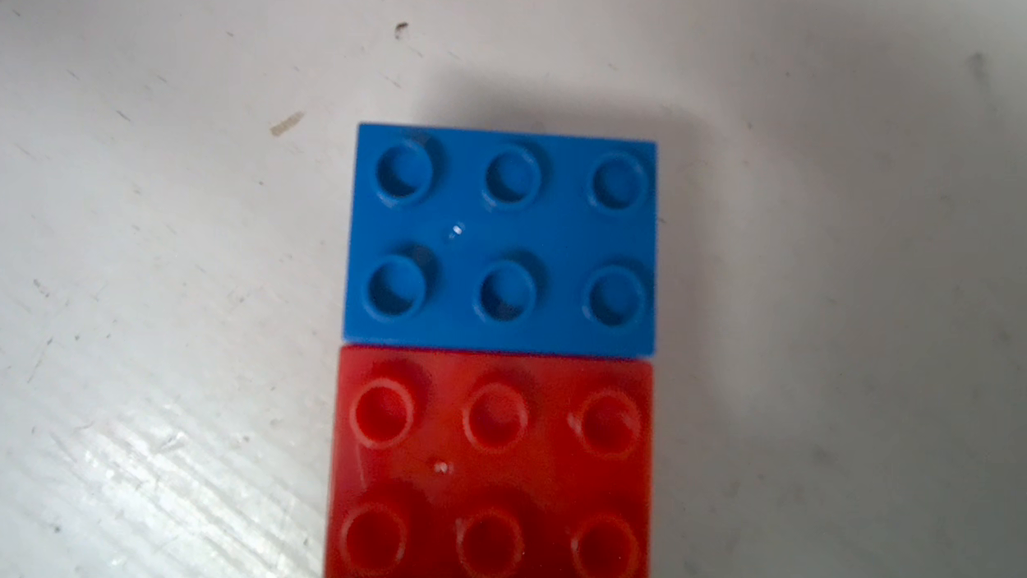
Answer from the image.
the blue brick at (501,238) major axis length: 45 mm.
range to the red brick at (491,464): 76 mm.
